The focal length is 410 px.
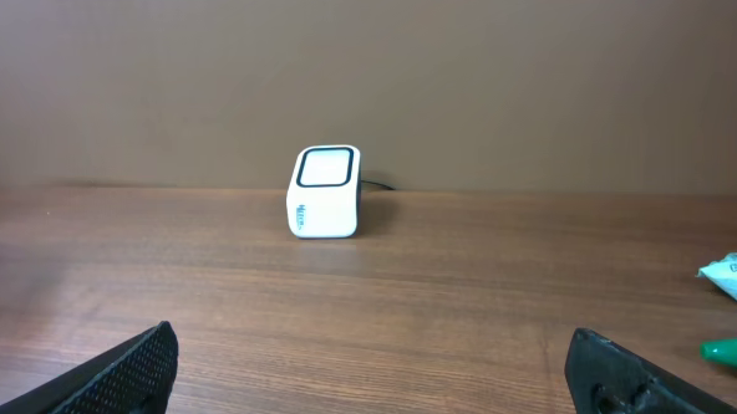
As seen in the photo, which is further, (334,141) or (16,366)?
(334,141)

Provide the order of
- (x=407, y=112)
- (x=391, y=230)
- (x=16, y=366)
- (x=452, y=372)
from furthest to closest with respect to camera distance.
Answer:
(x=407, y=112)
(x=391, y=230)
(x=16, y=366)
(x=452, y=372)

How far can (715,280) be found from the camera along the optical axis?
36.6 centimetres

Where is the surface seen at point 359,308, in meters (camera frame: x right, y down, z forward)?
(-0.009, 0.099, 0.396)

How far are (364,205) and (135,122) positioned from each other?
16.81 inches

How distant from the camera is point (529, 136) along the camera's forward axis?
1.857ft

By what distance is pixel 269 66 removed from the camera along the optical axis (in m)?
0.596

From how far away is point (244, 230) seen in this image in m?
0.561

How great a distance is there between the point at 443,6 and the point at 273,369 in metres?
0.465

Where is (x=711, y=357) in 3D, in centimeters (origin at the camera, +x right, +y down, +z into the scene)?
(25.1, 11.0, 29.2)

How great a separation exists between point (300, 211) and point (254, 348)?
0.196 metres

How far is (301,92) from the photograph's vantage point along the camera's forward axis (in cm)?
60.5

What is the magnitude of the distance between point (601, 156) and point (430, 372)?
1.372ft

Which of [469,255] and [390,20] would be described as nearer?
[469,255]

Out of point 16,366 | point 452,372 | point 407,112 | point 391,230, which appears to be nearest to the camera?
point 452,372

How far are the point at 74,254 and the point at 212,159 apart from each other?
0.244 meters

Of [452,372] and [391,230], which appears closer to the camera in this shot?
[452,372]

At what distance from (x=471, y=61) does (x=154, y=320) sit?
48.5cm

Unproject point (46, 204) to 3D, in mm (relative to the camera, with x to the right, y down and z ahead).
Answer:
(-562, -4, 703)

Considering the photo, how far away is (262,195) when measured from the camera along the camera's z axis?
66.7cm

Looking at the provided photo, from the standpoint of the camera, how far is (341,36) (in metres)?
0.555

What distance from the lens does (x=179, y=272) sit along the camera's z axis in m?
0.475

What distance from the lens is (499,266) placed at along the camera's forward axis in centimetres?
44.1
